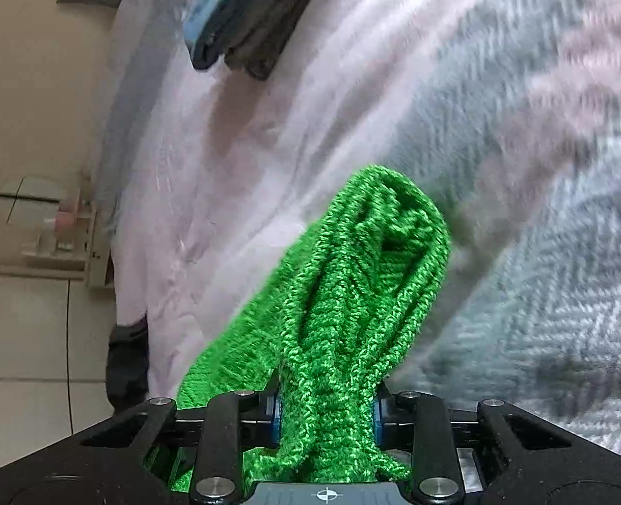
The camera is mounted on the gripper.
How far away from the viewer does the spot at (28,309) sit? 76 in.
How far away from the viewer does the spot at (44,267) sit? 84 in.
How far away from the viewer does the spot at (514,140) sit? 6 in.
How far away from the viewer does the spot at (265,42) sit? 17 in.
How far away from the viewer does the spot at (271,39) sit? 16 in.
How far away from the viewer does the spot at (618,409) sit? 4 in.
